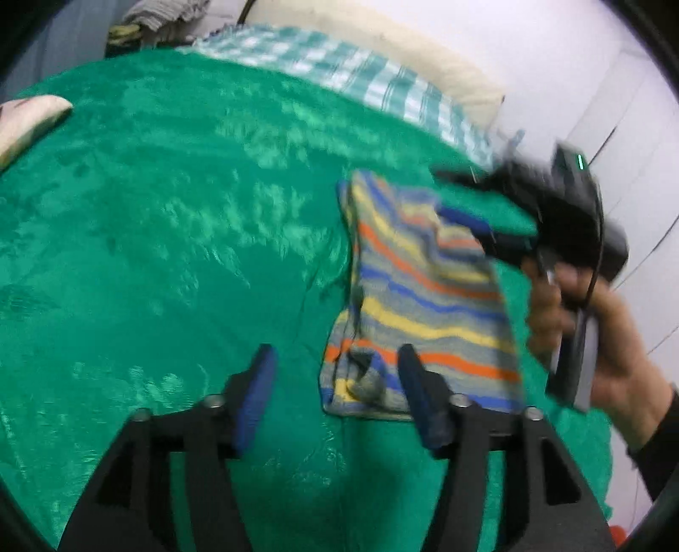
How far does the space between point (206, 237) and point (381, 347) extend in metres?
0.14

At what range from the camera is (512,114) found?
1.14 m

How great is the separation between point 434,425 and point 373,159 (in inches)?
15.41

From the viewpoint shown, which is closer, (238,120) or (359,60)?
(238,120)

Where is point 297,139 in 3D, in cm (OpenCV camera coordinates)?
(-5.2, -19.3, 31.4)

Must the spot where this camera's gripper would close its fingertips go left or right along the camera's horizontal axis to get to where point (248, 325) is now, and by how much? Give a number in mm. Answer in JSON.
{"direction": "left", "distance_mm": 51}

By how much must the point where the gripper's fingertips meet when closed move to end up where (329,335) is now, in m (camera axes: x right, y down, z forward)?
(-0.004, -0.001, 0.030)

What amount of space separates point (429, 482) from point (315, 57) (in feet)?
4.45

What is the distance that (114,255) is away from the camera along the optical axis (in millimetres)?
126

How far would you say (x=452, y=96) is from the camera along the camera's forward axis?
3.462 ft

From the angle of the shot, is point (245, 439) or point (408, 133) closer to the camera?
point (245, 439)

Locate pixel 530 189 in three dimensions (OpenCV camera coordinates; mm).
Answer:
(125, -59, 125)

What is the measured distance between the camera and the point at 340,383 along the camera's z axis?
14.2 centimetres

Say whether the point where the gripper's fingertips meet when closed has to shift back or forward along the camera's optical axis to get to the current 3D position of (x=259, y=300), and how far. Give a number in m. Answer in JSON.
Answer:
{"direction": "forward", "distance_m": 0.026}

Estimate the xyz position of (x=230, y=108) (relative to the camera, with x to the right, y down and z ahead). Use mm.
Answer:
(-162, -267, 313)

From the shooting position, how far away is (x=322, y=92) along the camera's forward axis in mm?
602

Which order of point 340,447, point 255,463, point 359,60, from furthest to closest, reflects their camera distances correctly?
1. point 359,60
2. point 340,447
3. point 255,463

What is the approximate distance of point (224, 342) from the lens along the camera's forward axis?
13.2cm

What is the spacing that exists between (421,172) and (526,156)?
1.63m

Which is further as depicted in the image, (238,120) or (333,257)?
(238,120)

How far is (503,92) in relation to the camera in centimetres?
100.4

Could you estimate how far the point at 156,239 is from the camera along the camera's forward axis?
147 mm

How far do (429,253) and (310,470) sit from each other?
19.7cm

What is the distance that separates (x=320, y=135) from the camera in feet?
1.16

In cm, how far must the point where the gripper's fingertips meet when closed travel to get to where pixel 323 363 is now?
2.3

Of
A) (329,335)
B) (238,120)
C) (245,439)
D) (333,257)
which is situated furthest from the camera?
(238,120)

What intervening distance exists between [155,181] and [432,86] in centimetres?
142.6
